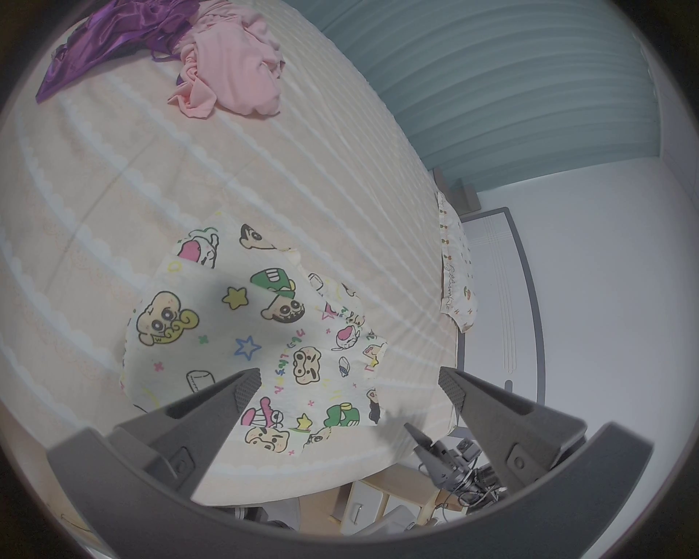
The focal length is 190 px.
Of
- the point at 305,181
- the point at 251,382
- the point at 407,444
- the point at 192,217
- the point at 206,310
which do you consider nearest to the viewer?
the point at 251,382

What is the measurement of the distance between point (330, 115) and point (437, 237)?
2.266 ft

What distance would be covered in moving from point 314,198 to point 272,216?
0.09 m

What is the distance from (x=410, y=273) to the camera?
1.750ft

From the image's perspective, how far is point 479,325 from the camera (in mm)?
921

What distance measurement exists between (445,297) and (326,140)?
701 mm

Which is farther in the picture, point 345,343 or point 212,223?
point 345,343

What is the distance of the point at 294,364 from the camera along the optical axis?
0.20 m

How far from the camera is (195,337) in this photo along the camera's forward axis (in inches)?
4.89

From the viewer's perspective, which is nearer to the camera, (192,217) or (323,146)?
(192,217)

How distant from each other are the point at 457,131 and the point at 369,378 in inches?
63.49

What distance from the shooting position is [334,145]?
1.200 feet

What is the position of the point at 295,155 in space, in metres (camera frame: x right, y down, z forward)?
(-0.090, -0.212, 0.279)

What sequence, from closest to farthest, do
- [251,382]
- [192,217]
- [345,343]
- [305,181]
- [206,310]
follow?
[251,382] < [206,310] < [192,217] < [345,343] < [305,181]

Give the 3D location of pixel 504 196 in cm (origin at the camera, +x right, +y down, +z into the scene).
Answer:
(128.7, -68.5, 120.1)

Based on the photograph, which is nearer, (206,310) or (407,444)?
(206,310)

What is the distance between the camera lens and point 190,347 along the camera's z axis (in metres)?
0.12

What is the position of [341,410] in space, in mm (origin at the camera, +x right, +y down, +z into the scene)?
(-8, 168, 213)

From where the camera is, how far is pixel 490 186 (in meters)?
1.30

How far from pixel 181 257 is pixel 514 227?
1.65 metres

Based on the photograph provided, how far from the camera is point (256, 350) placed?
0.17m

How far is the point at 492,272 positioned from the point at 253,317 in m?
1.32

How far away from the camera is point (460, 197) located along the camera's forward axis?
137.3cm
